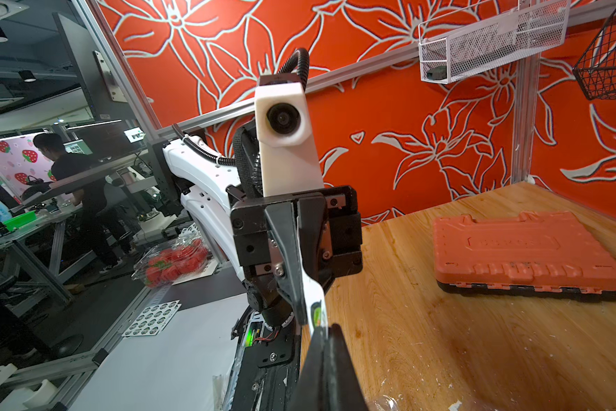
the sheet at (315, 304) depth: 0.11 m
